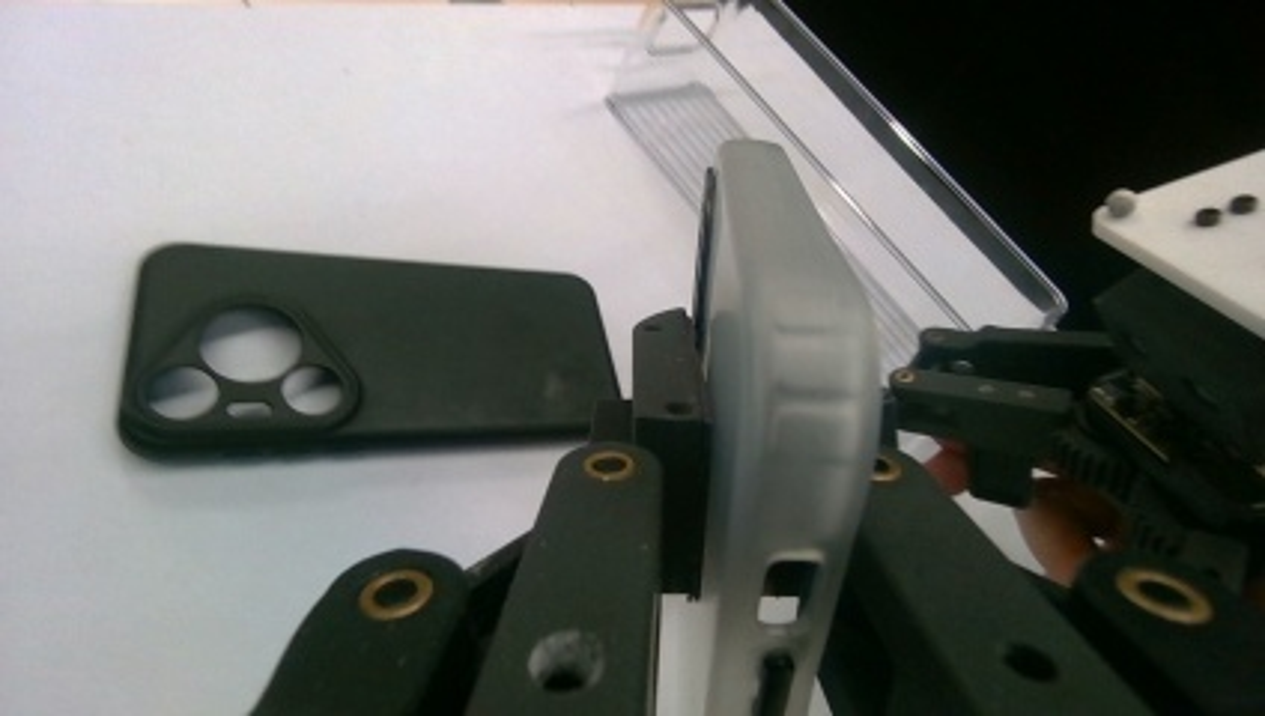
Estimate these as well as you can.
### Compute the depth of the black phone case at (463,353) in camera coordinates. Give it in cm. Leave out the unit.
24.2

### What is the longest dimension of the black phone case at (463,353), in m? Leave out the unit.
0.161

